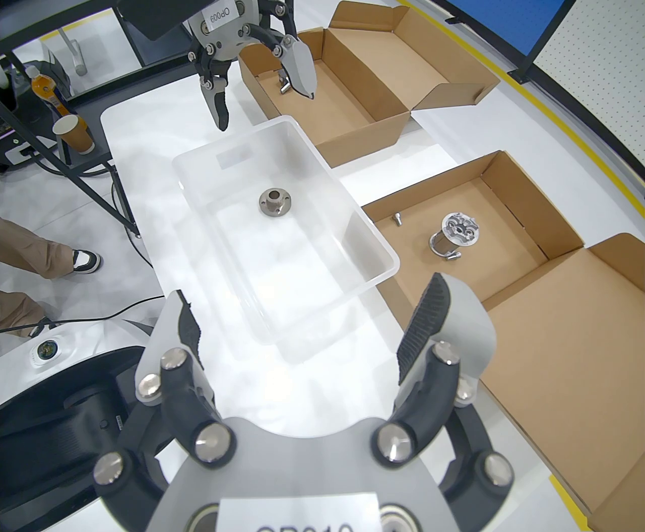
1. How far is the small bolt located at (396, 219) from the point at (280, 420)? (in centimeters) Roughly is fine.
That's roughly 36cm.
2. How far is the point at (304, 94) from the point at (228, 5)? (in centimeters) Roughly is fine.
That's roughly 10cm.
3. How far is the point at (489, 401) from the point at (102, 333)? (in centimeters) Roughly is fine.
That's roughly 82cm.
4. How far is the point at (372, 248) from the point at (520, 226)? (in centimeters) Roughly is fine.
That's roughly 33cm.
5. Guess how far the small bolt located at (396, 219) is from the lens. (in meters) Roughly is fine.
About 0.42m.
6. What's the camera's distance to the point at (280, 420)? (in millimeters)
313mm.
